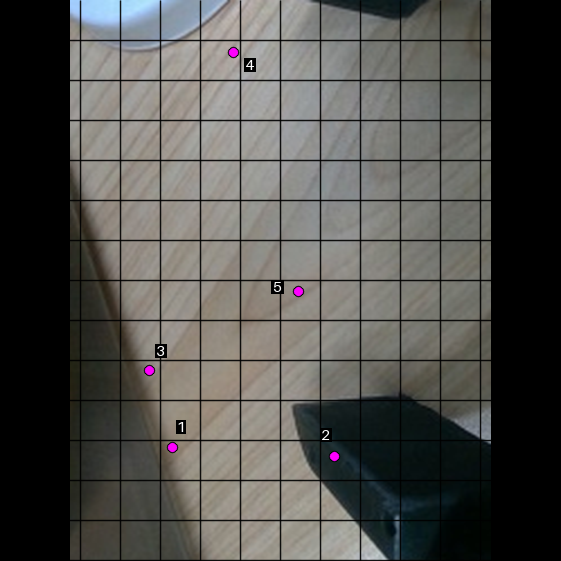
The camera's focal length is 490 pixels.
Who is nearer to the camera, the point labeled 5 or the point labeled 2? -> point labeled 2
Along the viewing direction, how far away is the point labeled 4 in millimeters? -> 118
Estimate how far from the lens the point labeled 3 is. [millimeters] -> 136
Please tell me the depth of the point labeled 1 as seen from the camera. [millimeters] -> 134
